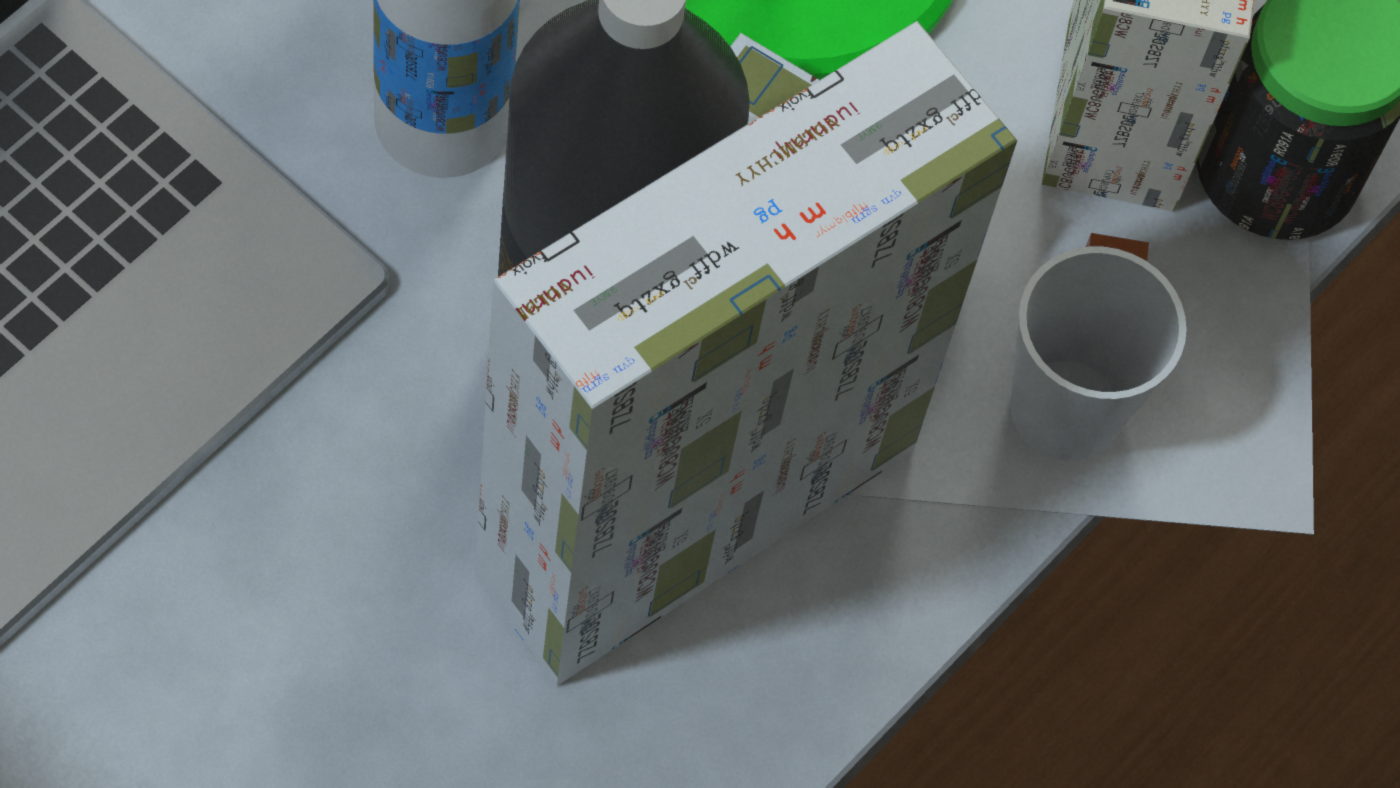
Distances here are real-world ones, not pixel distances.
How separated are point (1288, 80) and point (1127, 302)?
112 millimetres

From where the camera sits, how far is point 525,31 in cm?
158.5

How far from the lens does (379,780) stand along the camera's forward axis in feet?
4.71

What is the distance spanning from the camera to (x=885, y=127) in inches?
49.65

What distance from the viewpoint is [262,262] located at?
151.4 cm

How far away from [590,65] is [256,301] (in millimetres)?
295

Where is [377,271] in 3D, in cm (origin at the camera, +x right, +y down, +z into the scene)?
(-13.7, -5.2, 151.7)

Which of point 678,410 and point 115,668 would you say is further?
point 115,668

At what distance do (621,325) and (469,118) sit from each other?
0.31m

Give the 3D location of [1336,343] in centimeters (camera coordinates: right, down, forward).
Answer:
(41.9, -3.3, 235.9)

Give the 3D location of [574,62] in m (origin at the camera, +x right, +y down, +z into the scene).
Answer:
(-0.044, -0.118, 1.269)

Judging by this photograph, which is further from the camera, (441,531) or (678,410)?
(441,531)

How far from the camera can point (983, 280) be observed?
1.55 meters

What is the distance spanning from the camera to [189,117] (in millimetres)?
1540

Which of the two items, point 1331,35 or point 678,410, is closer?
point 678,410

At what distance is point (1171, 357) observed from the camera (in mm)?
1446

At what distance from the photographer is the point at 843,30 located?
5.172 ft

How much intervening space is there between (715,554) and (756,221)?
24.2cm

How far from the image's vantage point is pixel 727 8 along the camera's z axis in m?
1.58

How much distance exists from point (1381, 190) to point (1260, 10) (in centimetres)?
12.7

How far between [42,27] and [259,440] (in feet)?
0.70
